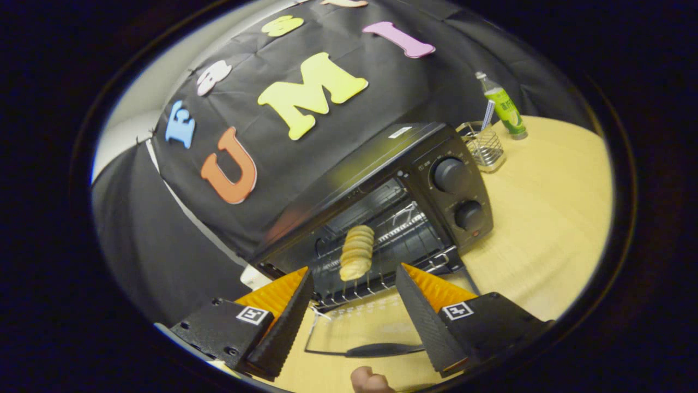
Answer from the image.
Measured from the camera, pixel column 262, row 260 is 21.9 centimetres away.
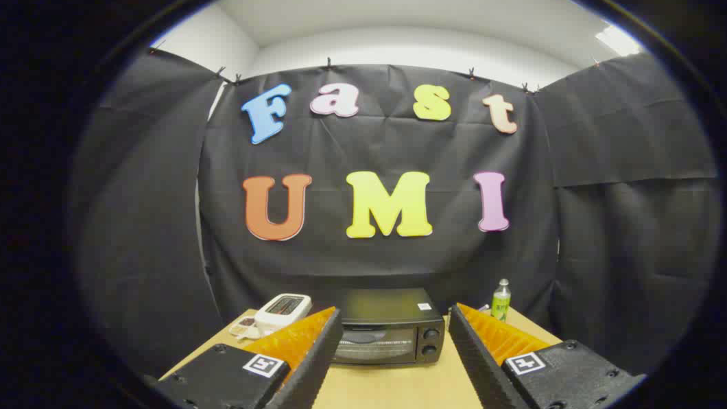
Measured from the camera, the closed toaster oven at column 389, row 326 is 41.1 centimetres away.
